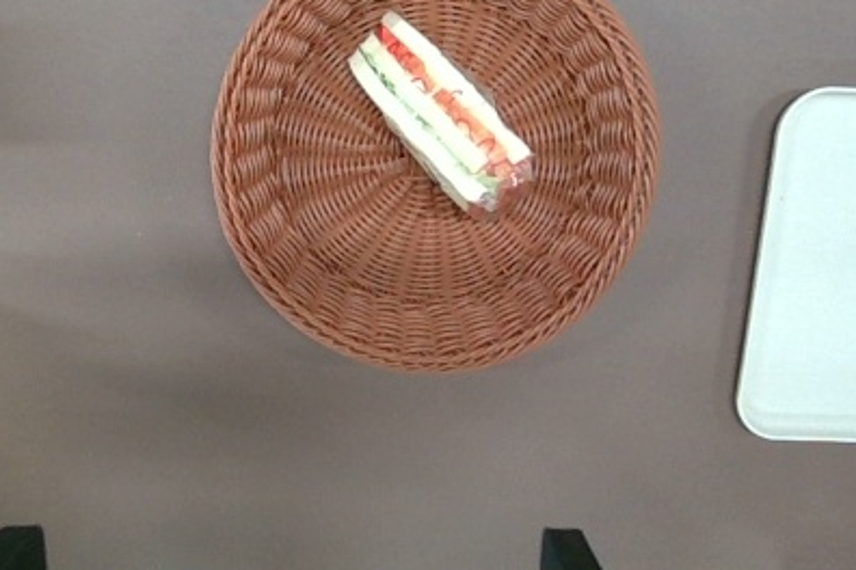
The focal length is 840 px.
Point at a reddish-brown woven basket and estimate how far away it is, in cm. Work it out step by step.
Position in the image: (340, 227)
Edges: (212, 147), (658, 147)
Size in pixels = 658 − 212 = 446 px
Physical size ≈ 29.1 cm
Distance from the camera = focal length × physical size ÷ size in pixels = 840 × 29.1 ÷ 446 = 54.8 cm
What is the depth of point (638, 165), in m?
0.546
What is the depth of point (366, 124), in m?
0.586
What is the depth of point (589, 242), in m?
0.580
